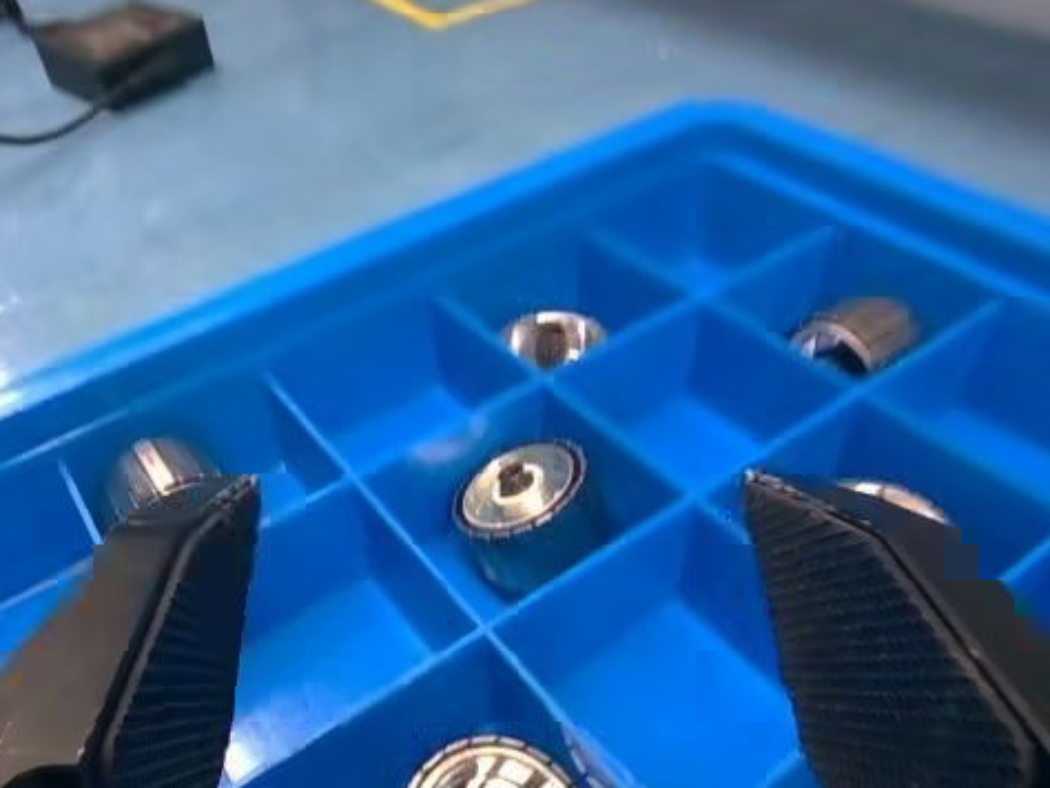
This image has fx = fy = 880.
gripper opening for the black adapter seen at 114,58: 9.0 cm
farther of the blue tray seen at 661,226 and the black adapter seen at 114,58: the black adapter
